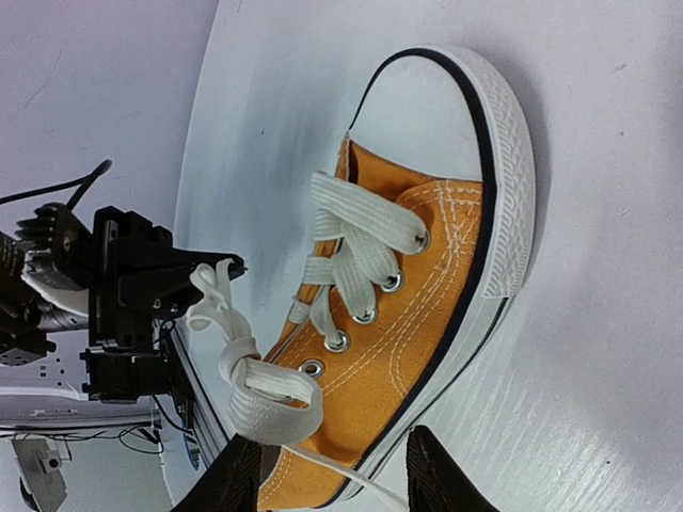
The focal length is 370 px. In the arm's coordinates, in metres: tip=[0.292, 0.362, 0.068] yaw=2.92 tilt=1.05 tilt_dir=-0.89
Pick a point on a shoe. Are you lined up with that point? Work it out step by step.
Shoe: at (416, 267)
Where the gripper would land if it went straight down: (479, 392)
Offset right in the image ≈ 0.000 m
Offset up in the image ≈ 0.049 m
Image right, in the arm's axes = (cos(yaw), sin(yaw)) = (cos(2.92), sin(2.92)) = (-0.976, 0.220)
Image up, in the arm's axes = (-sin(yaw), cos(yaw)) = (-0.220, -0.976)
Move = offset right × image right + offset up × image up = 0.000 × (-0.976, 0.220) + 0.049 × (-0.220, -0.976) = (-0.011, -0.048) m
Target = tip + move = (0.292, 0.362) + (-0.011, -0.048) = (0.281, 0.314) m
Distance to move = √((-0.011)² + (-0.048)²) = 0.049 m
Lined up (within 0.02 m)? 0.049 ≥ 0.02, so no
